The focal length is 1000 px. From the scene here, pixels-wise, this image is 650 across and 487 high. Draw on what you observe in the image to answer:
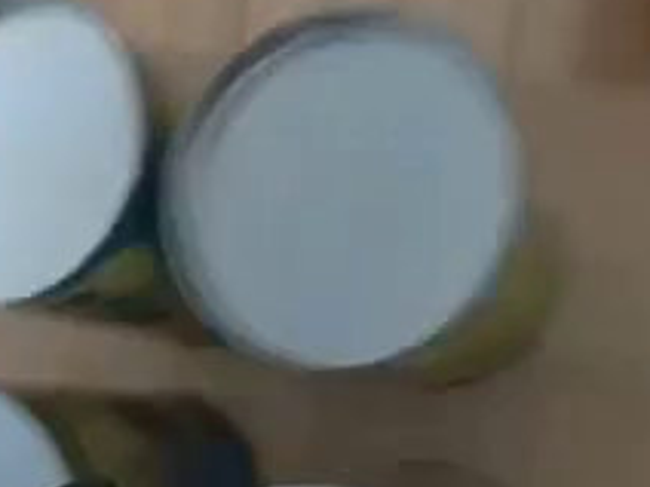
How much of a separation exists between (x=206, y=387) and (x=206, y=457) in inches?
1.25

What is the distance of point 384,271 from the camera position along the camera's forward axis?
16.8 centimetres

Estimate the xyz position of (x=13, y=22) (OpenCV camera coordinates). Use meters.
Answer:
(-0.060, -0.042, 0.203)

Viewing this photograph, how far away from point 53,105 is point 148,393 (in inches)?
3.91

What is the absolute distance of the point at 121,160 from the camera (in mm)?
190

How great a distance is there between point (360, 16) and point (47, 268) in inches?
2.87

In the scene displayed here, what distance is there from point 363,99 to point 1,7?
78mm

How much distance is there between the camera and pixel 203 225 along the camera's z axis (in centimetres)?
18.0

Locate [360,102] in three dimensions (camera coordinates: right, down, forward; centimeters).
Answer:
(0.6, -2.4, 17.4)

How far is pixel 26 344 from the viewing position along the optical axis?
0.30 m

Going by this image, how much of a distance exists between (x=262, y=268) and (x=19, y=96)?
61mm

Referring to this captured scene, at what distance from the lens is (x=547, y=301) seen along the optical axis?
0.24m

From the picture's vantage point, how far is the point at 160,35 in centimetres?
34.5

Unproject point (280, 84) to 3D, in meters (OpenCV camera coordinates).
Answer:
(-0.007, -0.027, 0.180)

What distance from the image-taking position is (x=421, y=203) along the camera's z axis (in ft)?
0.55

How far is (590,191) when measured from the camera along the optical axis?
25.8 centimetres

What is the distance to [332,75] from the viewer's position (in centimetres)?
17.7

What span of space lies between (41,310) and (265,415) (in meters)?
0.09
